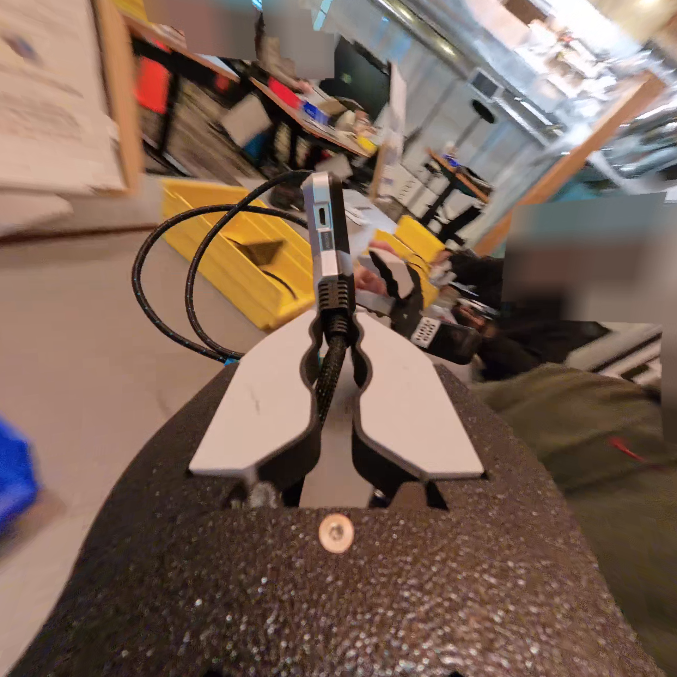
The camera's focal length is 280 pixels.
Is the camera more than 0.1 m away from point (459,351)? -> yes
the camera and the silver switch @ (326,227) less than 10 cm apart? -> no
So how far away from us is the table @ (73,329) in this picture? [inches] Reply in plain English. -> The camera is separated from the table @ (73,329) by 13.3 in.
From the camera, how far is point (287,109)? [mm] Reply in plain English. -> Point (287,109) lies at roughly 2785 mm from the camera.
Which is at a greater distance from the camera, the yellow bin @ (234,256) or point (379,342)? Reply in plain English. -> In terms of distance to the camera, between the yellow bin @ (234,256) and point (379,342) the larger belongs to the yellow bin @ (234,256).
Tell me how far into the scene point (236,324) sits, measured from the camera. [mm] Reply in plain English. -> Point (236,324) appears at a camera distance of 491 mm.
